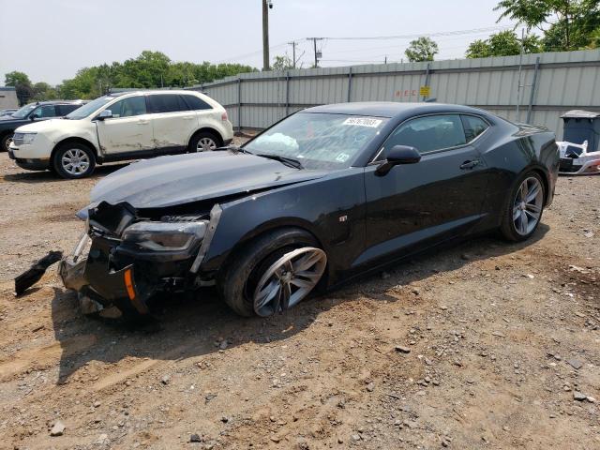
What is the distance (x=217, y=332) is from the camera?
3260 mm

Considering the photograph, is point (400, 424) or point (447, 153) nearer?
point (400, 424)

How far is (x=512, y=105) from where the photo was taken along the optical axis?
1175 cm

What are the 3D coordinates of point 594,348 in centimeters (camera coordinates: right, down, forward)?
(190, 79, 310)

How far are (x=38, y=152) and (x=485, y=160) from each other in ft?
27.1

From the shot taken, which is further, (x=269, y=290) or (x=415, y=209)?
(x=415, y=209)

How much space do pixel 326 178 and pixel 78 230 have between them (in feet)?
11.8

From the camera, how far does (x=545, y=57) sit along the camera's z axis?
11.0m

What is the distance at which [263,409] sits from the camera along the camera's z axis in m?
2.54

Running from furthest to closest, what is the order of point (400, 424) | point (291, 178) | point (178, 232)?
point (291, 178) > point (178, 232) > point (400, 424)

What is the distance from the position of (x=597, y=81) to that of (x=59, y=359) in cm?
1134

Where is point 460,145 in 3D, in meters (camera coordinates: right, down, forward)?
(1.47, -0.72, 4.40)

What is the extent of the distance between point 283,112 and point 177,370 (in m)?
15.4

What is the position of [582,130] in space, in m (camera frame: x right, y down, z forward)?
(5.52, -1.84, 9.41)

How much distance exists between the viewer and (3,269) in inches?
176

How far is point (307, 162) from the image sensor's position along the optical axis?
12.5 ft

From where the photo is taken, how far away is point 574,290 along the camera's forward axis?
394 centimetres

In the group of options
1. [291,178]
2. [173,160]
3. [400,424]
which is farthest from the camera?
[173,160]

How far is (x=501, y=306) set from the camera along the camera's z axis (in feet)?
12.1

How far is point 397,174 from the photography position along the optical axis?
3811 millimetres

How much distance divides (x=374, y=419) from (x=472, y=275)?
220cm

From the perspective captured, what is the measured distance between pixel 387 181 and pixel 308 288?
104 centimetres

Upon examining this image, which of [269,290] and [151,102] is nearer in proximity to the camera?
[269,290]
